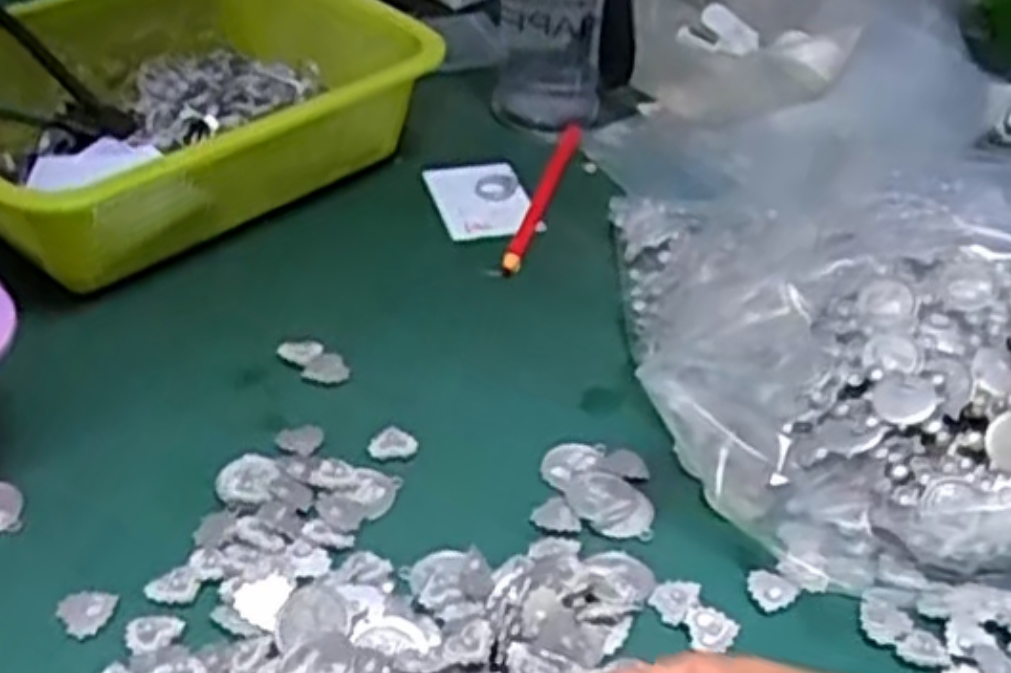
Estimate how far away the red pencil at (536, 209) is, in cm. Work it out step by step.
Edges: (577, 124), (505, 275)
Real size across the line of sight ≈ 9.6 cm
Size in pixels = √((577 - 505)² + (275 - 124)²) = 167 px
Focal length ≈ 1210 px
Depth = focal length × real size / size in pixels = 1210 × 9.6 / 167 = 69.6 cm
